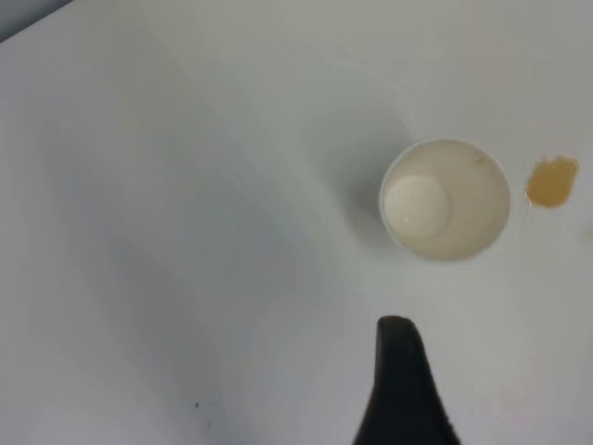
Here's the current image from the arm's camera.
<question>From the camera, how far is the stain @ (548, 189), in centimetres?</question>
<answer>Depth: 50.8 cm.</answer>
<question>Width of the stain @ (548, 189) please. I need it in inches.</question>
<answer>Close to 1.4 in.</answer>
